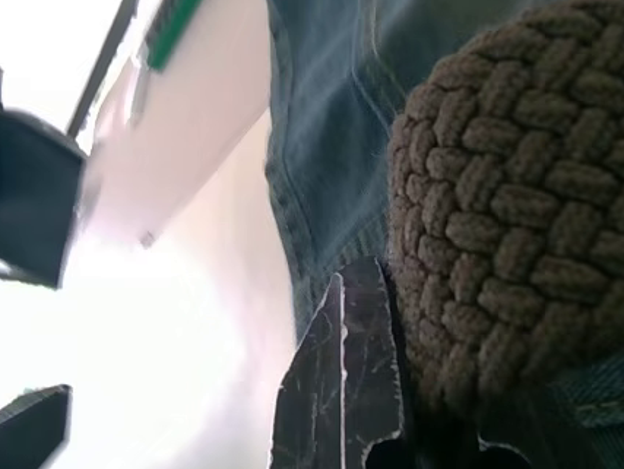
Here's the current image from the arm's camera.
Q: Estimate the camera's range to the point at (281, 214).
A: The depth is 24.3cm.
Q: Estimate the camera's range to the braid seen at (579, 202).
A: The depth is 5.4cm.
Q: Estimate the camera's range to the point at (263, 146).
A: The depth is 29.5cm.
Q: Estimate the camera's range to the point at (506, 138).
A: The depth is 5.8cm.
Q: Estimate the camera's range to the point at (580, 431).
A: The depth is 6.1cm.
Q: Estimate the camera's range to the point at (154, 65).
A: The depth is 57.0cm.
